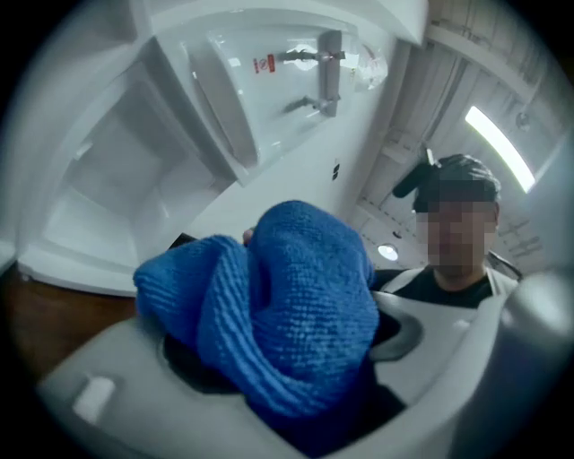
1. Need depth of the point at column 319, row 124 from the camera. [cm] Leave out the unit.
31.4
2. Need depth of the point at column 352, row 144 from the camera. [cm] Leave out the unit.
122.2
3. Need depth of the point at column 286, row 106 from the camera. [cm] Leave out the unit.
23.4
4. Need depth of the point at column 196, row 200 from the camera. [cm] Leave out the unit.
25.0
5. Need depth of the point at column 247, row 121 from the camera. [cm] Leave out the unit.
15.5
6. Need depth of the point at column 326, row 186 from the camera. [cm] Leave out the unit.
140.9
